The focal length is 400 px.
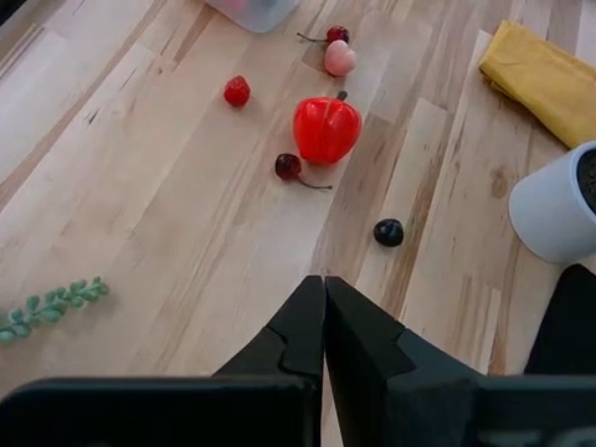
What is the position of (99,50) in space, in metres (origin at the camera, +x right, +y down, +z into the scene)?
(-0.174, -0.152, 0.350)

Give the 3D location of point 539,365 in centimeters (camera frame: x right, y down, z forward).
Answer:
(20.8, 12.2, 34.4)

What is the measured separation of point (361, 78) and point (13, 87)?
312 millimetres

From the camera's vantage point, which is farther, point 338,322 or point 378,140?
point 378,140

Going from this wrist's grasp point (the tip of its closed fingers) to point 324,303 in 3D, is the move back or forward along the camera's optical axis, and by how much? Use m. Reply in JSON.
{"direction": "back", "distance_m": 0.023}

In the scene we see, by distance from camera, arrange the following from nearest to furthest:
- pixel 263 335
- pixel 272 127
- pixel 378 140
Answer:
pixel 263 335 → pixel 272 127 → pixel 378 140

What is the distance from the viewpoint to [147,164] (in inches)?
12.81

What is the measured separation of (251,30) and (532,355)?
0.397m

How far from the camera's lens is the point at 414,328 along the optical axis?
335 mm

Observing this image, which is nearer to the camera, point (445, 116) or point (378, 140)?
point (378, 140)

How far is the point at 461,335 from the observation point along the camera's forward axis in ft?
1.126

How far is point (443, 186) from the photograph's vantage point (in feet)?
1.285

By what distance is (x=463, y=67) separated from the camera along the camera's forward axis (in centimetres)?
45.7

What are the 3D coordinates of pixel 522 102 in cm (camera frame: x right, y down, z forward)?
(24.4, -13.2, 43.9)

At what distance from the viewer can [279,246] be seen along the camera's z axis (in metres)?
0.330

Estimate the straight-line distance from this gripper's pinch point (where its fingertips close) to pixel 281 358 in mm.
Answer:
49

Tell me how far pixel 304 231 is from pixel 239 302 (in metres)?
0.081

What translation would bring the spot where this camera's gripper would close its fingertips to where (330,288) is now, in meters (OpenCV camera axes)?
(-0.001, -0.004, -0.012)

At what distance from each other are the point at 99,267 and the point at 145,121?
0.423 feet

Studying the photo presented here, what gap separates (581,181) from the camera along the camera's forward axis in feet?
1.121

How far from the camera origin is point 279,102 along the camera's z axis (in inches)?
14.89

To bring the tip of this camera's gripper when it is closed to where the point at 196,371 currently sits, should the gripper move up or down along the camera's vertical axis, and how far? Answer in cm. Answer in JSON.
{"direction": "down", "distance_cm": 8.5}

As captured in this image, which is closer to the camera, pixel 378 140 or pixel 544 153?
pixel 378 140

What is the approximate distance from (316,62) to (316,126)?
114 mm

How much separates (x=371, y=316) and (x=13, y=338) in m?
0.278

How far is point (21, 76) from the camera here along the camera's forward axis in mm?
324

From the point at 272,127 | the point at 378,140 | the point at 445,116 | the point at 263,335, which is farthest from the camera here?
the point at 445,116
